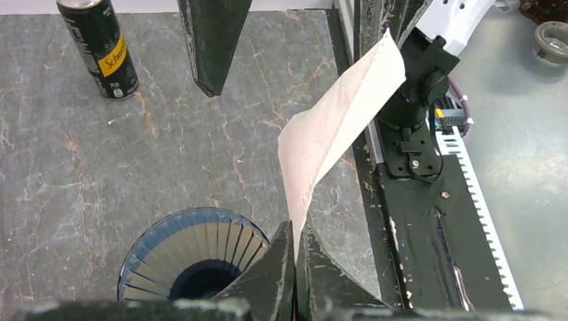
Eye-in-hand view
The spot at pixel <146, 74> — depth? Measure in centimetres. Somewhere near 60.2 centimetres.
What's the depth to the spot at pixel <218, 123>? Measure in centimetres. The camera is 55.3 centimetres from the spot at pixel <218, 123>.
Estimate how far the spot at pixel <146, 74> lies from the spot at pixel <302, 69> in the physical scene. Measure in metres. Best guess: 0.231 metres.
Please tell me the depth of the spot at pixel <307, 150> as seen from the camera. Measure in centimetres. The depth is 12.7 centimetres.
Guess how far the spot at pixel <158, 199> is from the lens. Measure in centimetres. Depth: 48.7 centimetres.
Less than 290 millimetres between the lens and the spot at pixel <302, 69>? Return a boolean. False
